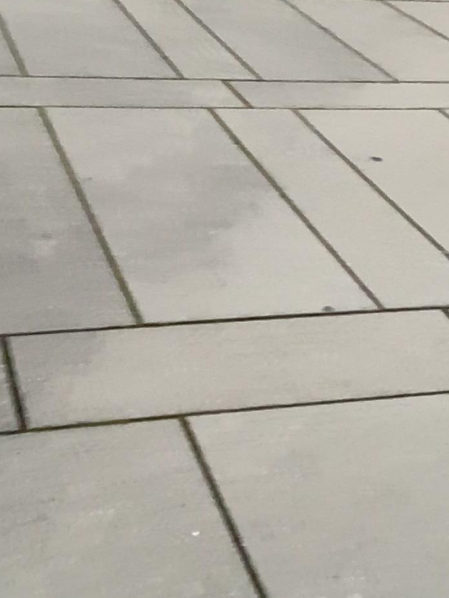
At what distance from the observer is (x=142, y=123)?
13.5 ft

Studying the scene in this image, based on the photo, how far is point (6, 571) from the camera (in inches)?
78.6

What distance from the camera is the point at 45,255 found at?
3080mm

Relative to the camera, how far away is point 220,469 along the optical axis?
92.6 inches

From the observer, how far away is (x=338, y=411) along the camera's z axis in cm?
261

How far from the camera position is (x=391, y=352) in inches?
114

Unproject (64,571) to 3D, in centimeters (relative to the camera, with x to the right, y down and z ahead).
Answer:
(-30, 51, 202)

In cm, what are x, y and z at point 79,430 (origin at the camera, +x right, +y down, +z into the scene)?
(-33, 30, 240)

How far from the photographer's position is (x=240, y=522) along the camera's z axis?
7.24 feet

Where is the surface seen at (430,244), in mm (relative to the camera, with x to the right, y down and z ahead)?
(694, -183, 3508)

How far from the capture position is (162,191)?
3583 mm

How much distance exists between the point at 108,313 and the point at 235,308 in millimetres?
368

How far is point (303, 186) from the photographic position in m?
3.79
